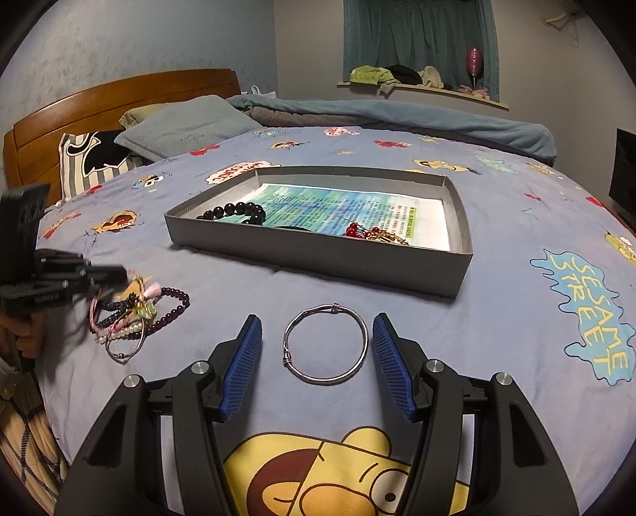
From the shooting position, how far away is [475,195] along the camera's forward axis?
0.997 feet

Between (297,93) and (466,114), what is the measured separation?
1.84 meters

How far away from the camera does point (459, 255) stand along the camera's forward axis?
12.8 cm

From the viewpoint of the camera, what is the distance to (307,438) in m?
0.09

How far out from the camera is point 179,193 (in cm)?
41.5

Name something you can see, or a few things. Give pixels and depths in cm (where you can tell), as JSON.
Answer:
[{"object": "black bead bracelet", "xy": [239, 208]}, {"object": "grey box", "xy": [318, 254], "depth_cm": 17.1}, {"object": "silver bangle", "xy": [330, 307]}, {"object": "blue cartoon-print bedsheet", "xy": [517, 278], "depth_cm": 15.0}, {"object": "rolled blanket", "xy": [398, 115], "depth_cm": 95.4}, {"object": "wooden headboard", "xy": [119, 95]}]

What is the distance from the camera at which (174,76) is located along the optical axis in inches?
39.88

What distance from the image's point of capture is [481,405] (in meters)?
0.06

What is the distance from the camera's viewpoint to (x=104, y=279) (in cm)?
16.8

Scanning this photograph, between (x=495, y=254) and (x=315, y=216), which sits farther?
(x=315, y=216)

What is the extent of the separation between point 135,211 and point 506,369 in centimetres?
55.8

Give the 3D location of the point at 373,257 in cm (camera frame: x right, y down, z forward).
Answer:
(3.7, -0.2, 15.4)

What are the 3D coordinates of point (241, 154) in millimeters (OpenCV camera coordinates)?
(-219, -318, 660)

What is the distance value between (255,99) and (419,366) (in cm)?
156.7

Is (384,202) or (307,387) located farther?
(384,202)

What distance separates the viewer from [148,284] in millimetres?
188

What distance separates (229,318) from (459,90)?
2.73 meters

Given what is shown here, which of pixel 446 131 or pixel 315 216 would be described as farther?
pixel 446 131
